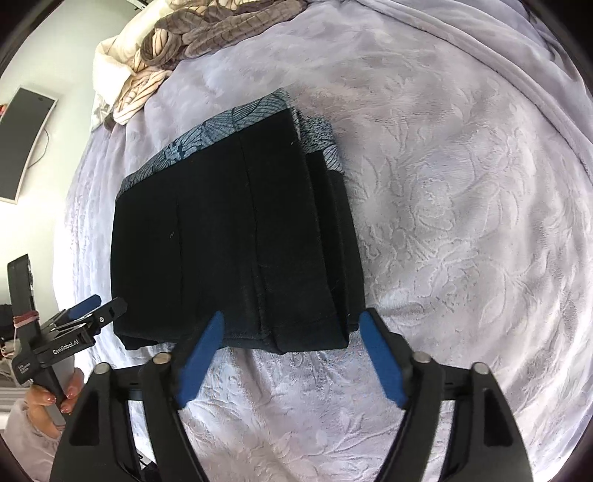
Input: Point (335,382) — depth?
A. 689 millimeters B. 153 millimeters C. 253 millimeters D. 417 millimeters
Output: B
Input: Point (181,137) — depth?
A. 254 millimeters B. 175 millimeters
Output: B
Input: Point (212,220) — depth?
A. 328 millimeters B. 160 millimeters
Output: B
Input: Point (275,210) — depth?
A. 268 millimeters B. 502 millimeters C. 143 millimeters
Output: C
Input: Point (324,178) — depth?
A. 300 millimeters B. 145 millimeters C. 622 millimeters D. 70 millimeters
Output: B
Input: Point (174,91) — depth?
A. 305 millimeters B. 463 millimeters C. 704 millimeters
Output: A
